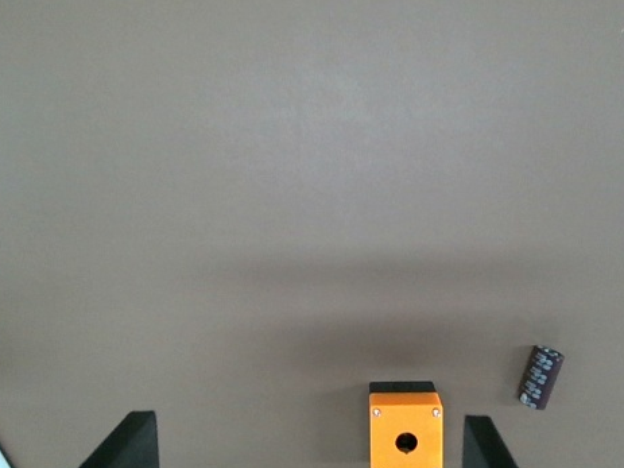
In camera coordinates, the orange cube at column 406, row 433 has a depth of 0.52 metres.
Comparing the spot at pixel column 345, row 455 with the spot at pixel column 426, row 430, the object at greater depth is the spot at pixel column 345, row 455.
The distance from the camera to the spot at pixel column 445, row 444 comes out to 0.57 metres.
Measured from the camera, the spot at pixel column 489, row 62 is 0.52 metres away.
